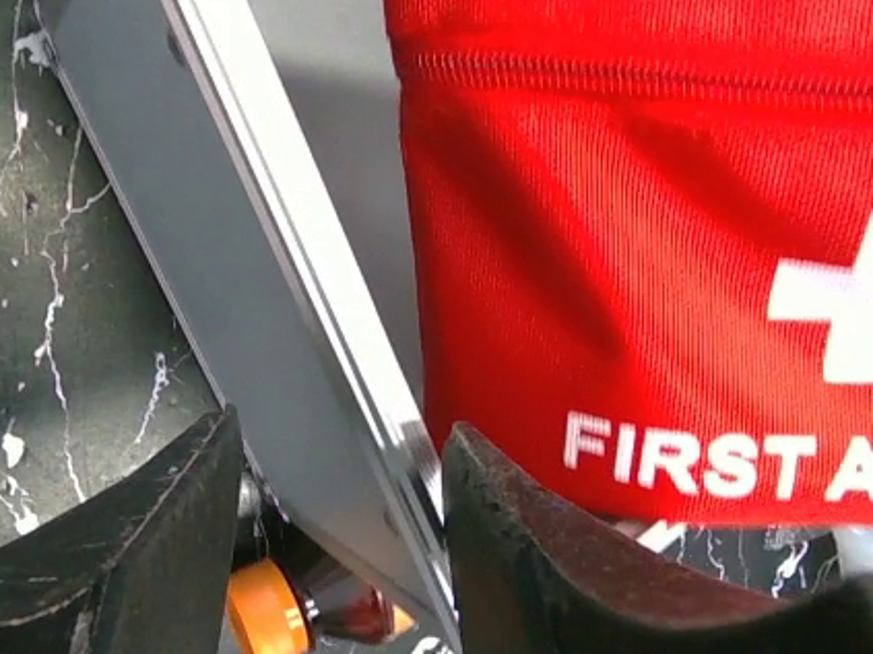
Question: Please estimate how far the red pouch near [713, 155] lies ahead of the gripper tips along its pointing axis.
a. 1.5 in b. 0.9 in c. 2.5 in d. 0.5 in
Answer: a

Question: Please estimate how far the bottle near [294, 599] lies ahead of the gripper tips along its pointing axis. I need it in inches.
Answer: 0.3 in

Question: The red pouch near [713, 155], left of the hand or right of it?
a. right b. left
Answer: a

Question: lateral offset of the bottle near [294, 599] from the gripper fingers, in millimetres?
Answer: left 13 mm

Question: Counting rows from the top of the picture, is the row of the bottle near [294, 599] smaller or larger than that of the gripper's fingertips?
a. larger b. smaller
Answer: a

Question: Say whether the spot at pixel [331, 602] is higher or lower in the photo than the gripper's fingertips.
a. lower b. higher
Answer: a

